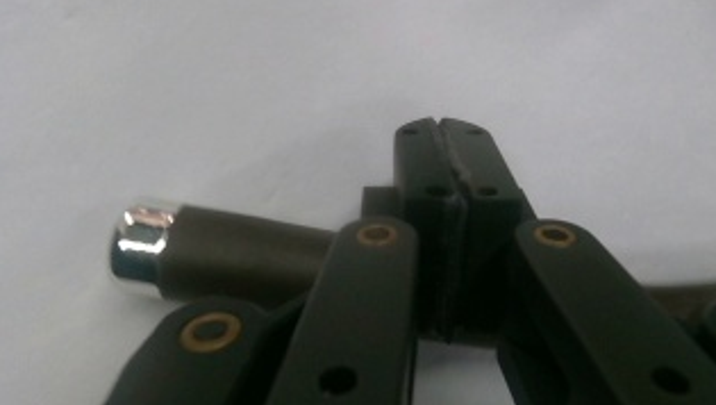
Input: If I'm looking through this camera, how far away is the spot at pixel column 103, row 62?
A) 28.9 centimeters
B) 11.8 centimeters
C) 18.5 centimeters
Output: B
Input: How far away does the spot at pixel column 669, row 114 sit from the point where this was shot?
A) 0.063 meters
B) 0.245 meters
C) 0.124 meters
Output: C
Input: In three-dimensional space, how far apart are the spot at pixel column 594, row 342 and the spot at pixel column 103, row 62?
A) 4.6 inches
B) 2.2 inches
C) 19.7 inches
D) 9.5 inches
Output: A
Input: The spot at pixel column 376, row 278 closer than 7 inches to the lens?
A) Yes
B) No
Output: A
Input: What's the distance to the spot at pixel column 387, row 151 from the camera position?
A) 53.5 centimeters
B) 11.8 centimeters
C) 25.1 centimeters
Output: B
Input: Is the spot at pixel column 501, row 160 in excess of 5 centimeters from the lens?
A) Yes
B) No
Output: A
